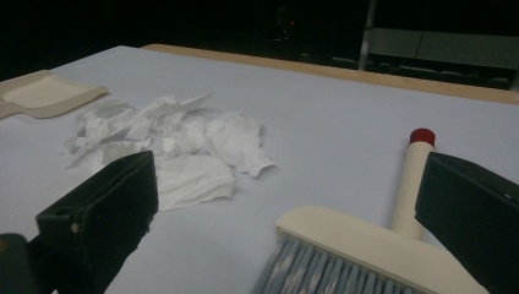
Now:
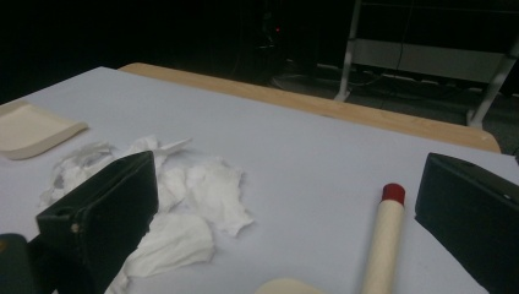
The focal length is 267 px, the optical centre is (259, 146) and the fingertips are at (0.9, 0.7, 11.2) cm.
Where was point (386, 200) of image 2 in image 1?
[415, 142]
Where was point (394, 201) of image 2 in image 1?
[424, 142]
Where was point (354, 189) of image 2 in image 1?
[379, 137]
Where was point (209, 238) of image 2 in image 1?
[230, 177]
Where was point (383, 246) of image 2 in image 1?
[414, 182]
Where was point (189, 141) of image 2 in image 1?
[208, 96]
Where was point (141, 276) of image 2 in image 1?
[162, 210]
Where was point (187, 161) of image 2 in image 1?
[206, 117]
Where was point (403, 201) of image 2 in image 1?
[433, 143]
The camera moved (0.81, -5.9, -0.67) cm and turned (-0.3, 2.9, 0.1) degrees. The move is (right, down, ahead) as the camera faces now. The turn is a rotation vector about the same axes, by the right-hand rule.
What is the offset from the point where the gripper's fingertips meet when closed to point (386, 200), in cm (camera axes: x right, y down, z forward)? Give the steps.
Match in image 1: (415, 142)
Lens distortion: small
Corrected for the turn = (415, 142) rotated by (0.3, -2.9, -0.1) degrees = (397, 140)
Shift in y = 140 - 200 = -60 px
Pixels from centre = 140 - 146 = -6 px
Depth = (focal length · move down - pixels from centre · move ahead) / shift = (267 · (-5.9) - (-6) · (-0.67)) / (-60) = (-1575.3 - 4.02) / (-60) = -1579.32 / (-60) = 26.3 cm
Right of the camera = (x - centre x) · depth / focal length = (386 - 259) · 26.3 / 267 = 12.5 cm
Down from the camera = (y - centre y) · depth / focal length = (200 - 146) · 26.3 / 267 = 5.3 cm
Offset = (right, down, depth) - fingertips = (12.5, 5.3, 26.3) - (0.9, 0.7, 11.2) = (11.6, 4.6, 15.1) cm
Between the fingers? no
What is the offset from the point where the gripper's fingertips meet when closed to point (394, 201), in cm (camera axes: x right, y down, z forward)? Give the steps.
Match in image 1: (424, 142)
Lens distortion: small
Corrected for the turn = (424, 142) rotated by (0.3, -2.9, -0.1) degrees = (406, 140)
Shift in y = 140 - 201 = -61 px
Pixels from centre = 140 - 146 = -6 px
Depth = (focal length · move down - pixels from centre · move ahead) / shift = (267 · (-5.9) - (-6) · (-0.67)) / (-61) = (-1575.3 - 4.02) / (-61) = -1579.32 / (-61) = 25.9 cm
Right of the camera ≈ 13.3 cm
Down from the camera ≈ 5.4 cm
Offset = (right, down, depth) - fingertips = (13.3, 5.4, 25.9) - (0.9, 0.7, 11.2) = (12.4, 4.7, 14.7) cm
Between the fingers? no
